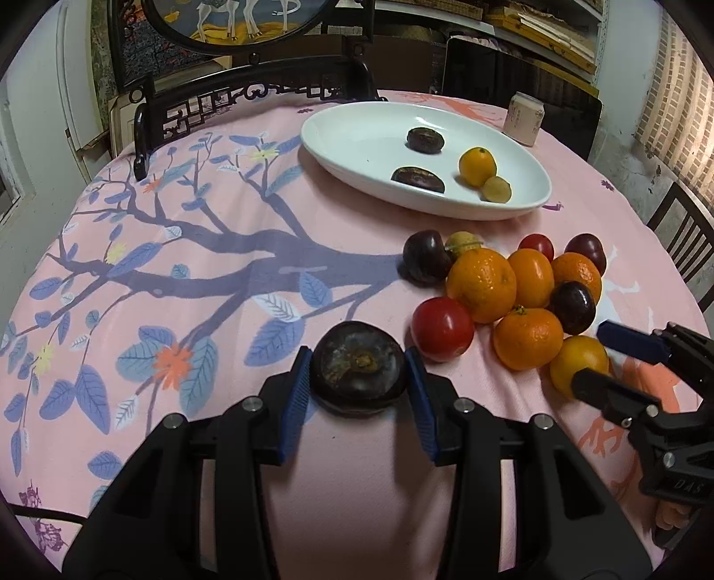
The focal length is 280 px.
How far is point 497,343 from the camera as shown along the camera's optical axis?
12.3 centimetres

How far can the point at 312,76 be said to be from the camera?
1.141 feet

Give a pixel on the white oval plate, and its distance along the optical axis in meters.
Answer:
(357,133), 0.284 meters

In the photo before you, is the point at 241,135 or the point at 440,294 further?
the point at 241,135

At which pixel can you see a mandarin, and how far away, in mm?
(527, 338), 110 mm

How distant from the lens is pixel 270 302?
145mm

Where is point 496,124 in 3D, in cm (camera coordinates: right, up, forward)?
(27.6, 31.3, 42.6)

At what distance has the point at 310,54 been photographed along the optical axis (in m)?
0.792

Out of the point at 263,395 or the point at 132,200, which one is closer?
the point at 263,395

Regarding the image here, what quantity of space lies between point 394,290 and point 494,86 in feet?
8.456

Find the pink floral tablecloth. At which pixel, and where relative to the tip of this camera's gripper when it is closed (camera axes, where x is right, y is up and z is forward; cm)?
[179,276], offset (-11.8, 3.9, 2.5)

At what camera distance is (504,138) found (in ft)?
0.910

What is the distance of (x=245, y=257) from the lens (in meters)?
0.168

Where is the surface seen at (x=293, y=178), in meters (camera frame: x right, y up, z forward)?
(-0.054, 0.090, 0.219)

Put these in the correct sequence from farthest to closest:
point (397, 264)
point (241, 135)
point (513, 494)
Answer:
point (241, 135) > point (397, 264) > point (513, 494)

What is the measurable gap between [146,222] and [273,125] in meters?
0.224

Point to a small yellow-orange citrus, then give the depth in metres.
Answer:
(477, 166), 0.207 metres

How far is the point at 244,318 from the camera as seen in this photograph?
0.138m

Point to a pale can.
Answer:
(523, 118)

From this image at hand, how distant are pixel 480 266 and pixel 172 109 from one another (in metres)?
0.430

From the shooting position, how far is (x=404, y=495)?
0.294 feet

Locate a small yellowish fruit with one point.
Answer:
[465, 243]

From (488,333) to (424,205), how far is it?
90mm
